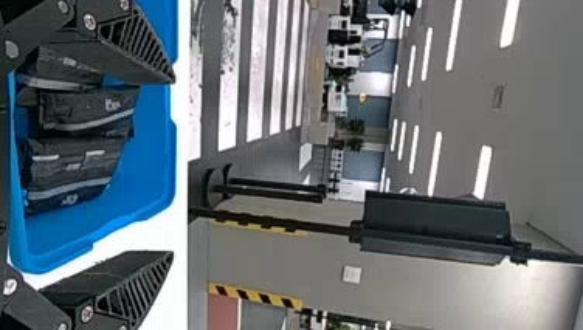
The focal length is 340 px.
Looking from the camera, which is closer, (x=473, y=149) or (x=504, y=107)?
(x=504, y=107)

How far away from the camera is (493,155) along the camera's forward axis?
12.828ft

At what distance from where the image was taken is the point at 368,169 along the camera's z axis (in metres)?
12.30

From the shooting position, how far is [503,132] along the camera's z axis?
12.187 feet

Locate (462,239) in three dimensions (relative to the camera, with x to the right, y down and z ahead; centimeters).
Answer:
(84.6, 36.9, 164.6)

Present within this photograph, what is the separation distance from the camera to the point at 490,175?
12.797ft

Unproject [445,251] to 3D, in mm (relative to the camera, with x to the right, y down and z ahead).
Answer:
(806, 455, 1742)

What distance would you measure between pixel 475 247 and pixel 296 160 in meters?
5.24

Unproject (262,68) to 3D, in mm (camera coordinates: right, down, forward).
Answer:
(-321, -1072, 3748)

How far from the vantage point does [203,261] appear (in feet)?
8.73

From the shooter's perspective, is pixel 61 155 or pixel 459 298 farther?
pixel 459 298

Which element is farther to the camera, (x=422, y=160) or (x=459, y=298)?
(x=422, y=160)

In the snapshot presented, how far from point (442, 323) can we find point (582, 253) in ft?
3.49

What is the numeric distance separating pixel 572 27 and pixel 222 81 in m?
2.87

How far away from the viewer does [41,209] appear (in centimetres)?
33.4

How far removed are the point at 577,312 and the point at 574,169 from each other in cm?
100.8

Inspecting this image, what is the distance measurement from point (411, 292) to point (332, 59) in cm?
785.0

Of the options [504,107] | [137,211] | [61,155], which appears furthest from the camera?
[504,107]

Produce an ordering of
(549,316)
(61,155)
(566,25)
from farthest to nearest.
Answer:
1. (566,25)
2. (549,316)
3. (61,155)

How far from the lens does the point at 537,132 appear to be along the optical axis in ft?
9.96

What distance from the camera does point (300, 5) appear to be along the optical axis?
5316mm

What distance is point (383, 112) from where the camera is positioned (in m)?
11.92

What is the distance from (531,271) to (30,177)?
2810 millimetres
